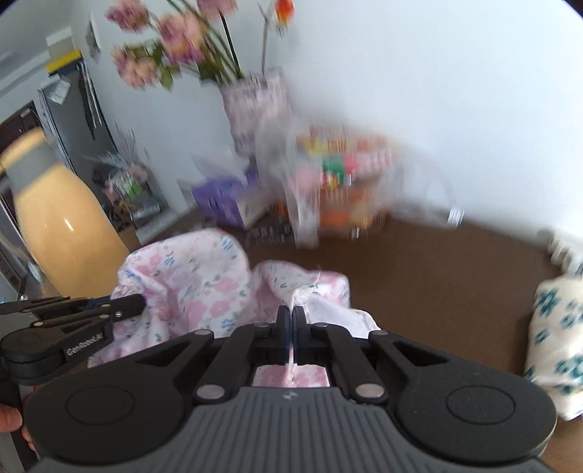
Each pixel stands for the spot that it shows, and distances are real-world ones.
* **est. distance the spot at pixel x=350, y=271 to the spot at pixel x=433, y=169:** 22 cm
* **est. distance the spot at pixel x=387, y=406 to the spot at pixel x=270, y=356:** 5 cm
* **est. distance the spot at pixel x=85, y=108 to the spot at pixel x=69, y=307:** 287 cm
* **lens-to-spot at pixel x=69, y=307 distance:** 15 cm
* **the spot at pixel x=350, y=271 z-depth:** 34 cm
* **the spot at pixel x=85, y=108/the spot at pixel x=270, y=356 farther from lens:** the spot at pixel x=85, y=108
